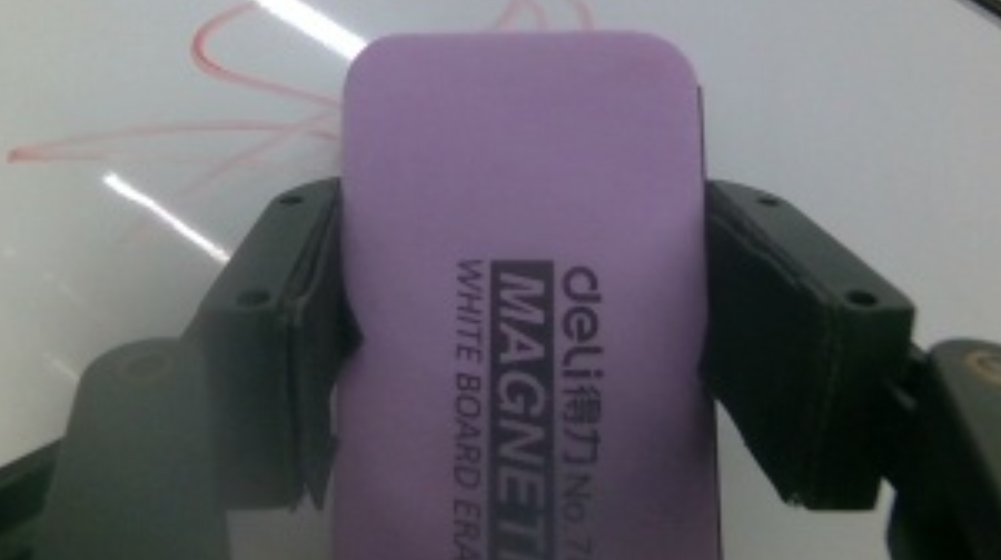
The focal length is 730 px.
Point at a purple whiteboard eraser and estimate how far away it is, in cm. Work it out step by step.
Position in the image: (528, 458)
Opposite edges: (355, 311), (705, 311)
Size in the image = 705 − 355 = 350 px
Actual size ≈ 4.3 cm
Depth = focal length × actual size ÷ size in the image = 730 × 4.3 ÷ 350 = 9.0 cm
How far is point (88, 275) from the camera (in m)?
0.125
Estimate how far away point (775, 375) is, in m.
0.075
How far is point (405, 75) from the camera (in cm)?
9.0
